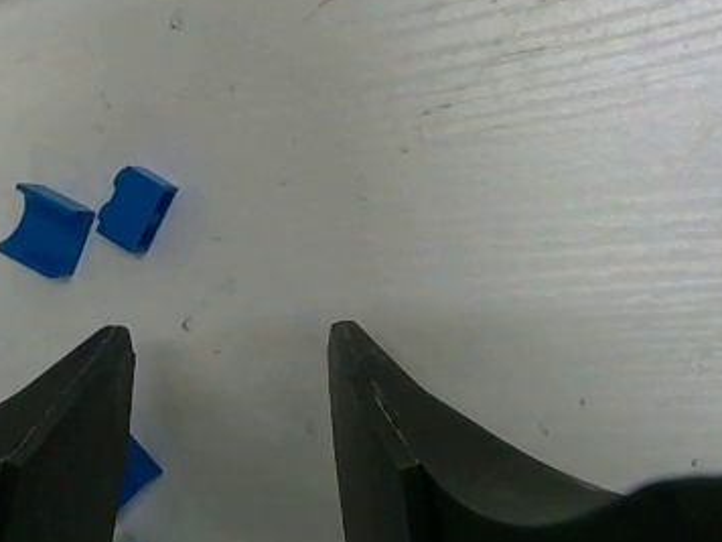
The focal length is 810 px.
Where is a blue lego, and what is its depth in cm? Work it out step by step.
Position in the image: (47, 240)
Endpoints: (21, 222), (83, 245)
Span in the image = √((83 − 21)² + (245 − 222)²) = 66 px
Actual span ≈ 1.5 cm
Distance = focal length × actual span / span in the image = 810 × 1.5 / 66 = 18.4 cm
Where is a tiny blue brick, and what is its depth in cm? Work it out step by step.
Position in the image: (138, 206)
Endpoints: (118, 241), (152, 172)
Span in the image = √((152 − 118)² + (241 − 172)²) = 77 px
Actual span ≈ 1.6 cm
Distance = focal length × actual span / span in the image = 810 × 1.6 / 77 = 16.8 cm
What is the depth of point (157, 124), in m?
0.17
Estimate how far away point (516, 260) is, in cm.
15.0
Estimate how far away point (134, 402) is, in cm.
17.5
